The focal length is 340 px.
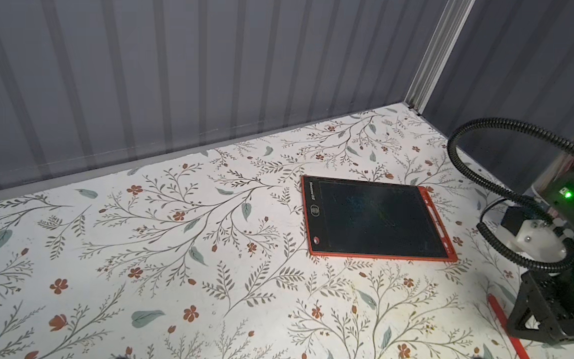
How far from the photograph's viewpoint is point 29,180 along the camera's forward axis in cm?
47.9

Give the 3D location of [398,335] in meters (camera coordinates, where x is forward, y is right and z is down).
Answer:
(0.389, 0.131, 0.171)

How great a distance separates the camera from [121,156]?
528 millimetres

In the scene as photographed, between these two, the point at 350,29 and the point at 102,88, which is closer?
the point at 102,88

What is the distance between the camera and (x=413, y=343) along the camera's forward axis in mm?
387

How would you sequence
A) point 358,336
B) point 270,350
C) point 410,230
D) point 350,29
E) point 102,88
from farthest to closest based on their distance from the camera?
point 350,29, point 410,230, point 102,88, point 358,336, point 270,350

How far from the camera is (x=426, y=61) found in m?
0.766

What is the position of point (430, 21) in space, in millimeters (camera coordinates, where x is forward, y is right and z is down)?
(697, 300, -308)

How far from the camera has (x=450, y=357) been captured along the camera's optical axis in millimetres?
381

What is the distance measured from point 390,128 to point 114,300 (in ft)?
1.850

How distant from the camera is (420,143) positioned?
0.681 meters

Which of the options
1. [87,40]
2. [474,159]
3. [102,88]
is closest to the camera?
[87,40]

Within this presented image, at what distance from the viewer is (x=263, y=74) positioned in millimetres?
565

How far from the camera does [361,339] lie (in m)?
0.380

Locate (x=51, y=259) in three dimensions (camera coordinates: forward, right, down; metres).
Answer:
(0.385, -0.262, 0.084)

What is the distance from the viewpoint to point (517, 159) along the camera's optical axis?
2.202 ft

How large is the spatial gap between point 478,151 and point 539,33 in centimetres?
23.9

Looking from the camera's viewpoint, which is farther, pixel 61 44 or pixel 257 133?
pixel 257 133

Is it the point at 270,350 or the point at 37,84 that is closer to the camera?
the point at 270,350

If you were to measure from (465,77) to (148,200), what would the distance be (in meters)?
0.673

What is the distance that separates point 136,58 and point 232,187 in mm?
205

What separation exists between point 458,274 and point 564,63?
0.405m

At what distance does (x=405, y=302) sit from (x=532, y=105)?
1.528 ft
